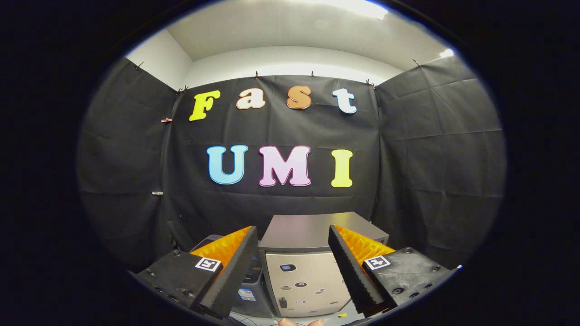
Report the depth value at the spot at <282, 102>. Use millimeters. 1046 mm
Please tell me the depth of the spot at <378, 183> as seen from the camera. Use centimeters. 105 cm
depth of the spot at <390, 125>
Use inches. 39 in
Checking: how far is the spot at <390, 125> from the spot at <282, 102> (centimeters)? 90 cm
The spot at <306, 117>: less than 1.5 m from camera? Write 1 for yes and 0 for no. 1
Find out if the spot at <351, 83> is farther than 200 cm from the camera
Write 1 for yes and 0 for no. 0
